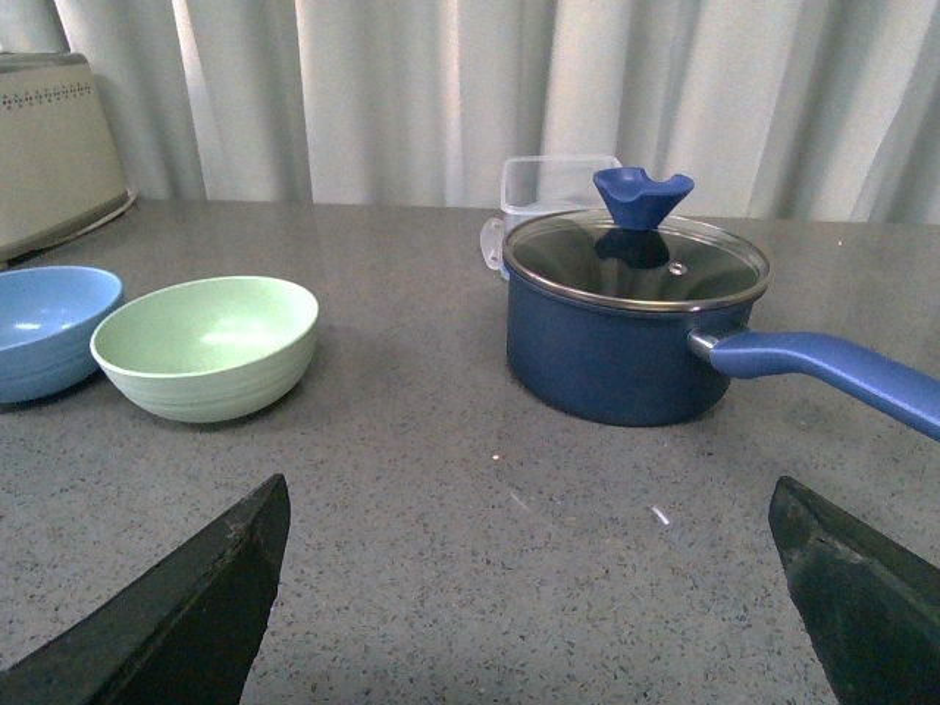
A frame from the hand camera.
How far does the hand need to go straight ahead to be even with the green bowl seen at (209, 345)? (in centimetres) 29.6 cm
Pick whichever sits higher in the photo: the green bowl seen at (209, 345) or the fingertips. the green bowl seen at (209, 345)
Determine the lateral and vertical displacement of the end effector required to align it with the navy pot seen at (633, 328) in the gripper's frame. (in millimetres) 82 mm right, then 78 mm down
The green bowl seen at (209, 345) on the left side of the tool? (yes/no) yes
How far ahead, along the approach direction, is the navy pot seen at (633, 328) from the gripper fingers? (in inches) 8.5 in
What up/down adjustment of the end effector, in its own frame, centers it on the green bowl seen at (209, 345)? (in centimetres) 13.4 cm down
